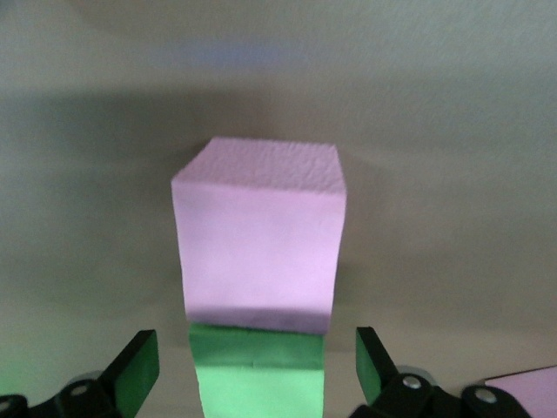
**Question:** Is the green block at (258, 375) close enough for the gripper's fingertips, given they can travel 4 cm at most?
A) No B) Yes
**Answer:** B

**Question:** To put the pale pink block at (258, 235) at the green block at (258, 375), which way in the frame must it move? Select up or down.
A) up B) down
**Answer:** B

